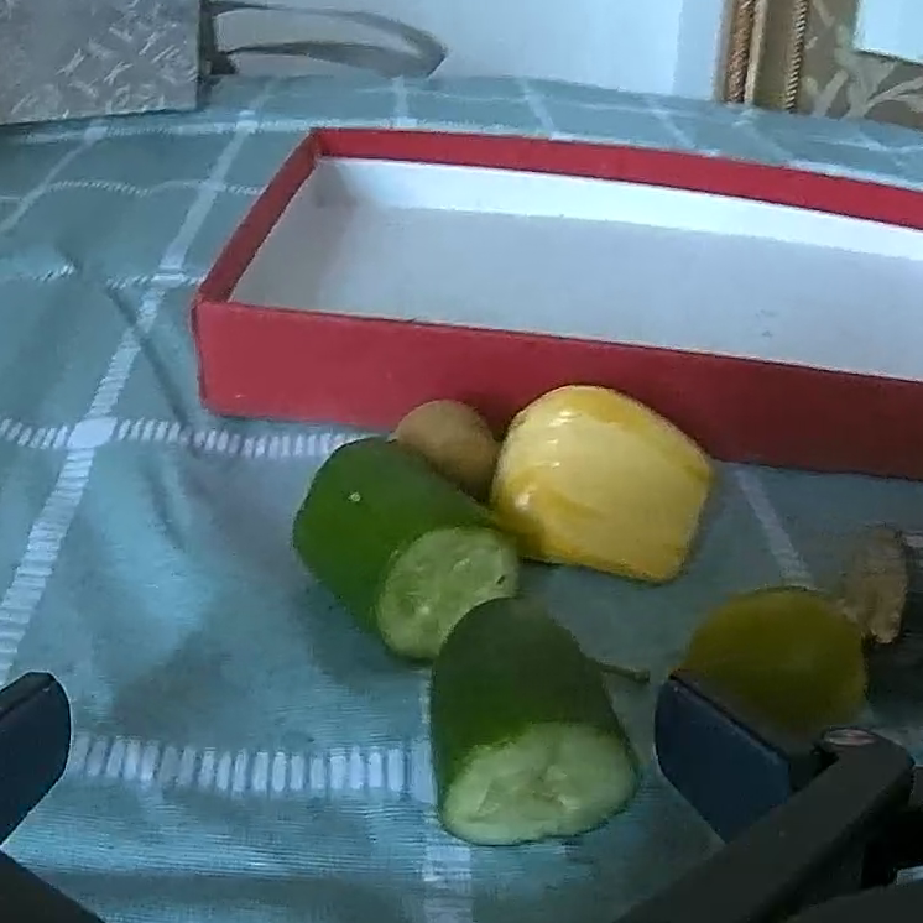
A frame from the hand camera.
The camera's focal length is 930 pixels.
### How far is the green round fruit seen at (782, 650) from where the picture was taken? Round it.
about 15 centimetres

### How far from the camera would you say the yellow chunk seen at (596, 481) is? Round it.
about 20 centimetres

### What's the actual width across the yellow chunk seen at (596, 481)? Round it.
about 5 centimetres

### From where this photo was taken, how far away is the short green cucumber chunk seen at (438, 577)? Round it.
about 18 centimetres

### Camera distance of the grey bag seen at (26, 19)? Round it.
about 49 centimetres

